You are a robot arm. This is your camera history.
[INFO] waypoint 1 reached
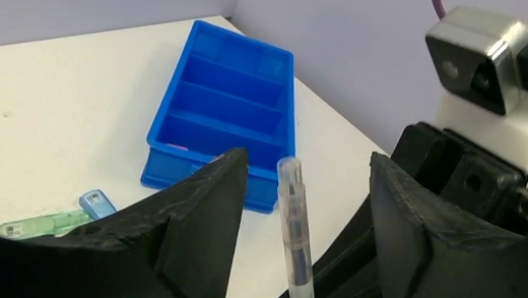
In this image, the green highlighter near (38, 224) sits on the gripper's left.
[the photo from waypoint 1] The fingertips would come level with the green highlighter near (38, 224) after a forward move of 10cm.
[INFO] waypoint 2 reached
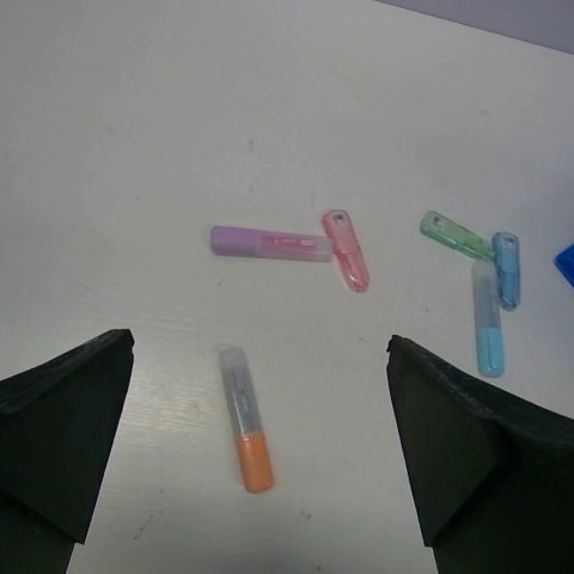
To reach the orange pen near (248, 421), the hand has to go left.
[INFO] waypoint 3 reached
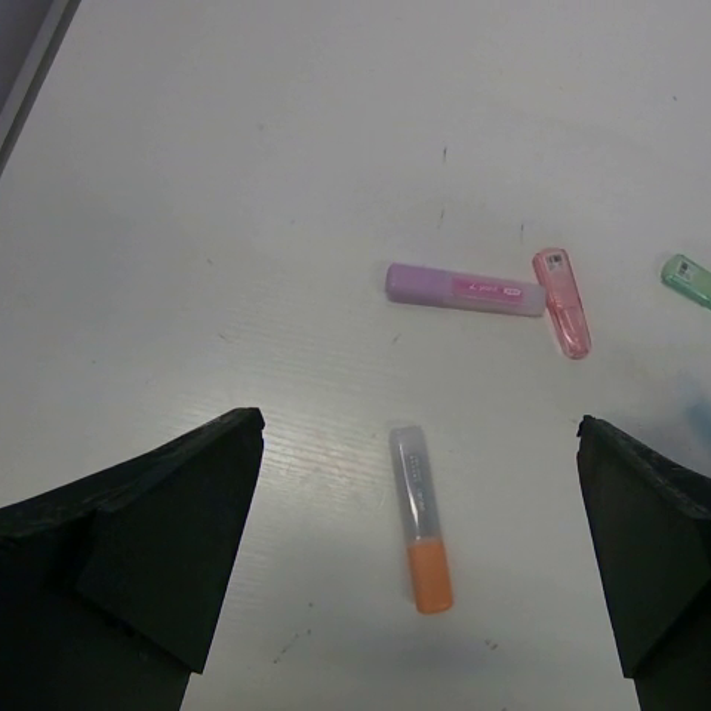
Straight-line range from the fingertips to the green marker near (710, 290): 38cm.
